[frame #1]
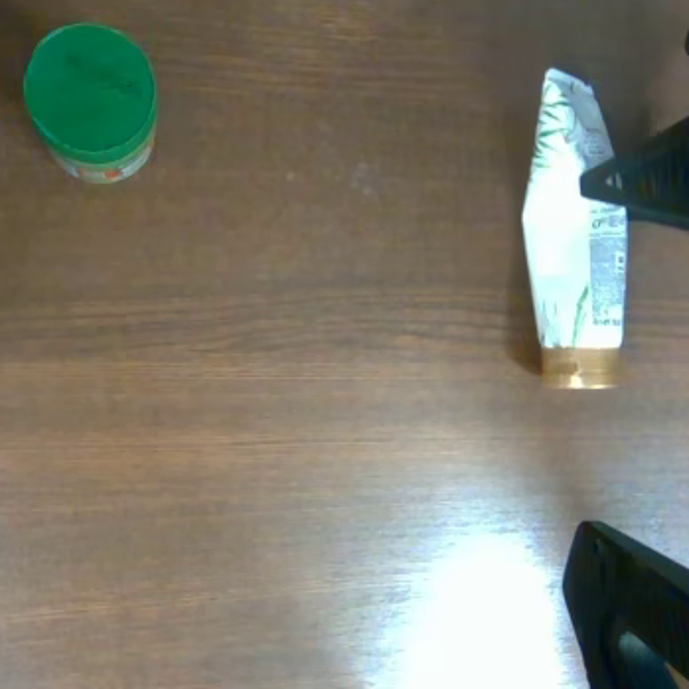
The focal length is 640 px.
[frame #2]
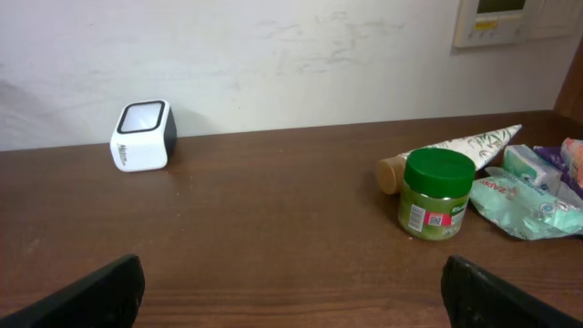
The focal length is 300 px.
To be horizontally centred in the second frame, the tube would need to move left.
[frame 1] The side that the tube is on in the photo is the right.
